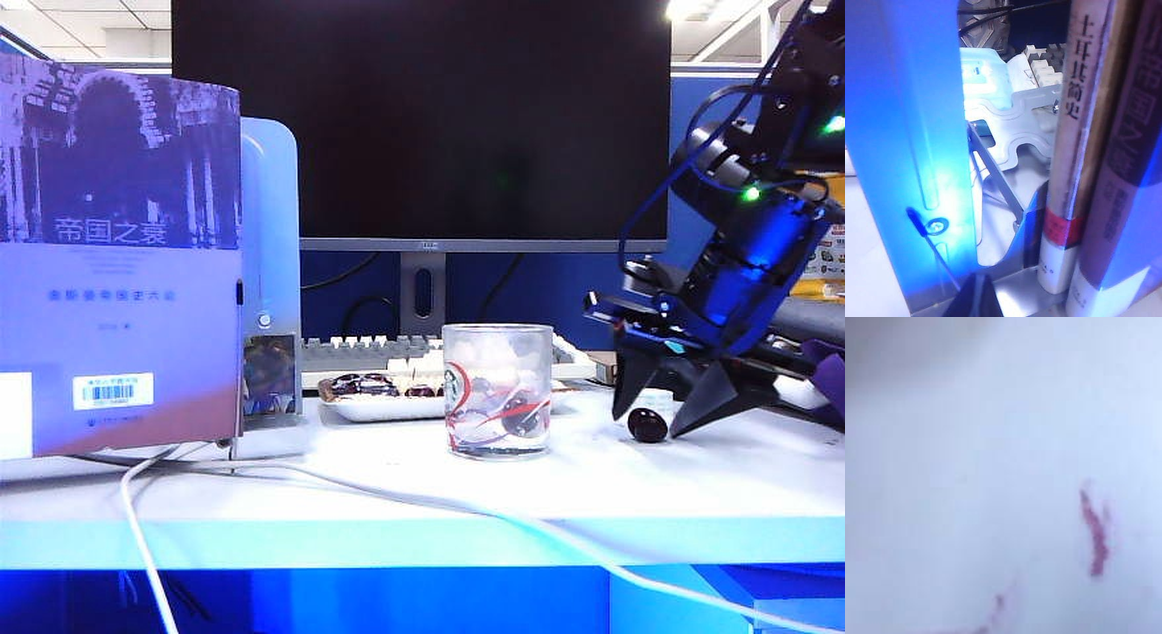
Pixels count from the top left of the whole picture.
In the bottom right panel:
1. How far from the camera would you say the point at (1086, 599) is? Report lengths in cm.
approximately 11 centimeters
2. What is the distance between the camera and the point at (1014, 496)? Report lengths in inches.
approximately 5 inches
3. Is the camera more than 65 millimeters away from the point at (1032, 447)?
yes
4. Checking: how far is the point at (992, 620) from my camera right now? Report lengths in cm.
approximately 12 centimeters
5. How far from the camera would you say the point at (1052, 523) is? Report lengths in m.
approximately 0.12 meters
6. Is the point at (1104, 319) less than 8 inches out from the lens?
yes
